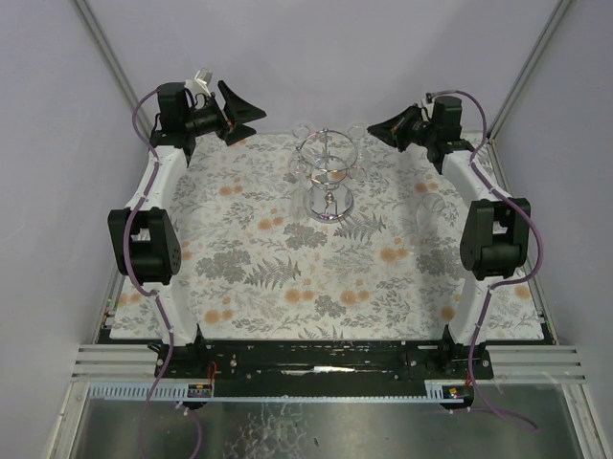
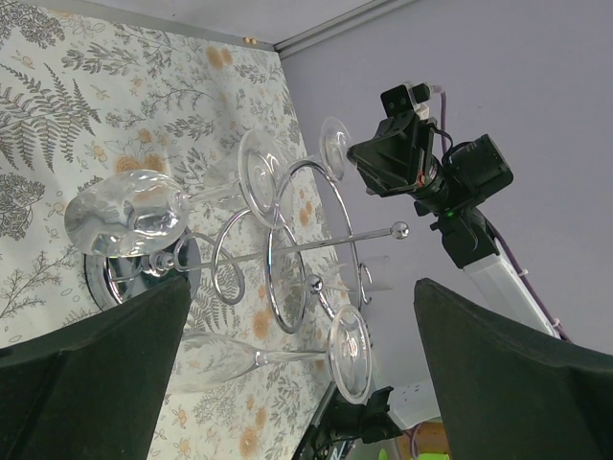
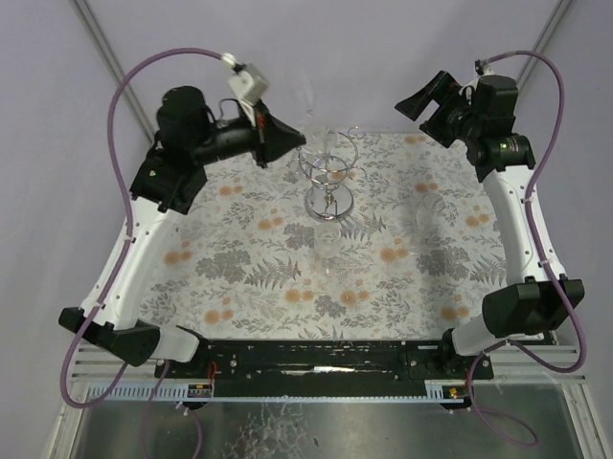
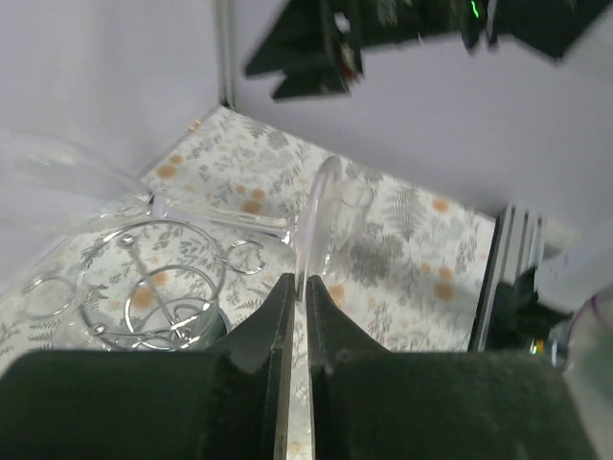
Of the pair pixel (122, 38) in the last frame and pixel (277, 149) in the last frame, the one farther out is pixel (277, 149) in the last frame.
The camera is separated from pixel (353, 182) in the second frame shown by 92cm.
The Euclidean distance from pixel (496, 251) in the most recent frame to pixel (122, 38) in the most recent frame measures 80cm.
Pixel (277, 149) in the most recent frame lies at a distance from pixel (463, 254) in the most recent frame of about 47cm.
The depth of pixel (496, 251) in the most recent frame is 76cm.
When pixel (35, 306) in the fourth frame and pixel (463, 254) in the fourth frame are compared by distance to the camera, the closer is pixel (35, 306) in the fourth frame.
